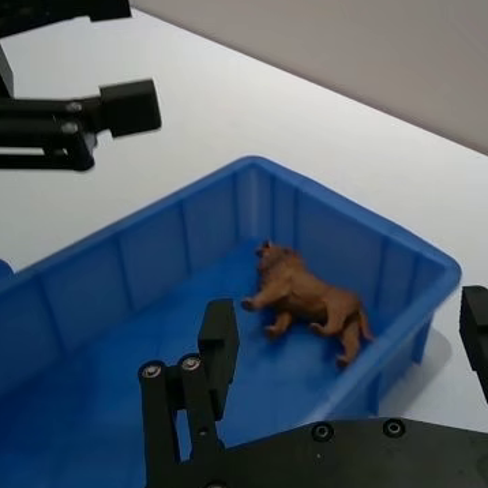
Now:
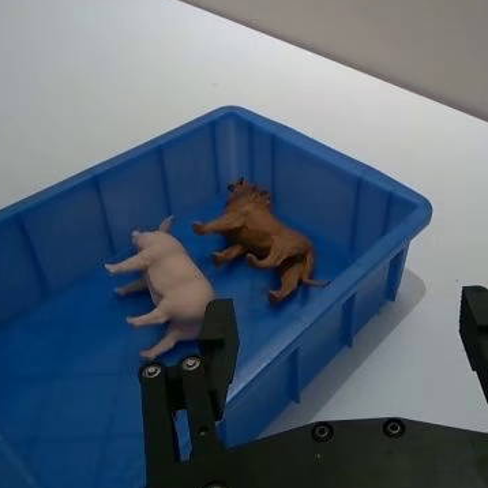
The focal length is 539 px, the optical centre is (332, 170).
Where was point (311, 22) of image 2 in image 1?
[331, 64]
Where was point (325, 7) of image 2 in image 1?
[345, 50]
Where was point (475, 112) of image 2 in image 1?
out of view
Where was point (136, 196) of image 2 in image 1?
[157, 252]
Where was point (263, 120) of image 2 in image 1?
[286, 173]
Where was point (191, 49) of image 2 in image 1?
[211, 91]
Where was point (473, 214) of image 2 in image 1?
out of view
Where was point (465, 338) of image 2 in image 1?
on the gripper
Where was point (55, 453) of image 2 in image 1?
out of view
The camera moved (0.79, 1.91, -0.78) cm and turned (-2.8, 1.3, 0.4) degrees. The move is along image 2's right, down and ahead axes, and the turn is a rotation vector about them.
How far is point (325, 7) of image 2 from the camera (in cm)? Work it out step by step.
Same point in image 1: (345, 50)
Lens distortion: small
With the camera's turn undone = (345, 50) rotated by (2.8, -1.3, -0.4) degrees = (332, 22)
Parallax in y = 22 - 7 = 15 px
Pixels from centre = 22 - 170 = -148 px
Depth = (focal length * move down - pixels from centre * move ahead) / parallax = (539 * 1.91 - (-148) * (-0.78)) / 15 = (1029.49 - 115.44) / 15 = 914.05 / 15 = 60.9 cm
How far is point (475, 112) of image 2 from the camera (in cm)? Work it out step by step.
Same point in image 1: out of view, so can't triangulate
Estimated depth: about 55.0 cm
